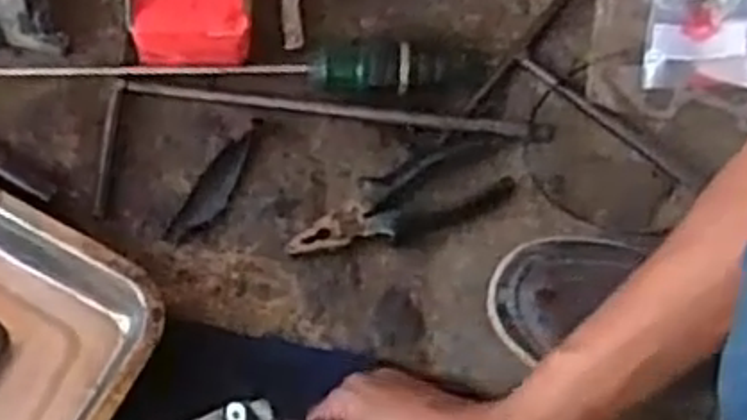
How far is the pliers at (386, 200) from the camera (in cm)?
68.3
